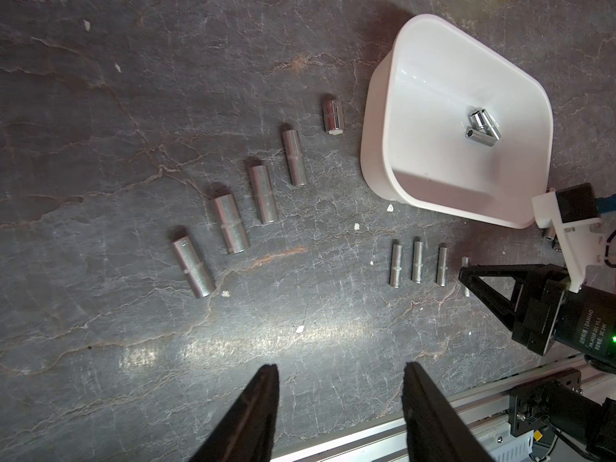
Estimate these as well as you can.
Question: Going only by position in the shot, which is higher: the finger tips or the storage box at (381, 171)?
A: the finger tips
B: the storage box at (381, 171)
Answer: B

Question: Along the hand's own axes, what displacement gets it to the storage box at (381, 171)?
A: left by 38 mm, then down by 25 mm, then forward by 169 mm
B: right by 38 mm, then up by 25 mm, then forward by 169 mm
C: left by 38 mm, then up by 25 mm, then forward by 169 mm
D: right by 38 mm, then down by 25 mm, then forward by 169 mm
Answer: B

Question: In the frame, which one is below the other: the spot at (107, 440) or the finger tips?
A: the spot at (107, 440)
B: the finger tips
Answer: A

